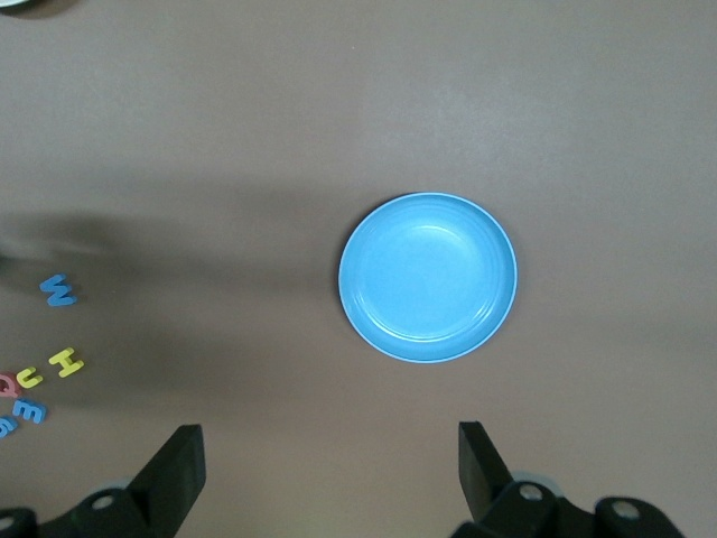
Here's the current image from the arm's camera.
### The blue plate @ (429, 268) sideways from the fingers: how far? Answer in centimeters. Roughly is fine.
9 cm right

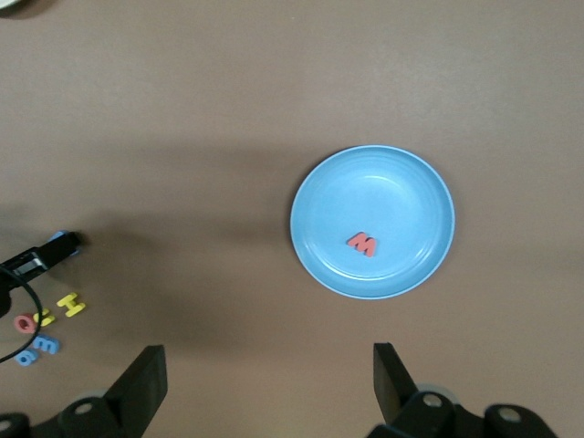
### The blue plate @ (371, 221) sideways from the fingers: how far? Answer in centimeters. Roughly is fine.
11 cm right

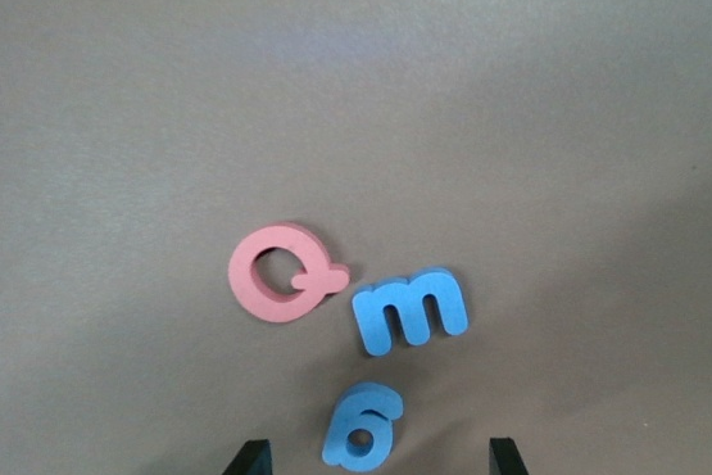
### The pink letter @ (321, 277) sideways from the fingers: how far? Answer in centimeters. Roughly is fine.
2 cm left

